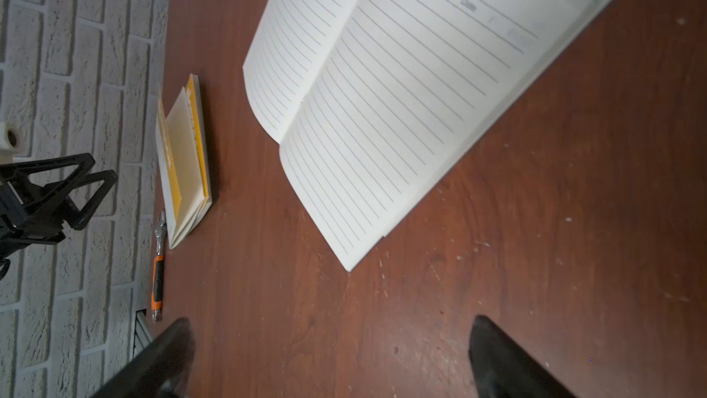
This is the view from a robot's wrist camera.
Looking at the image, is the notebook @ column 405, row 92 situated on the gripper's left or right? Right
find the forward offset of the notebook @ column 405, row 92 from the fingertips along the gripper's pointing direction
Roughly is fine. 5 in
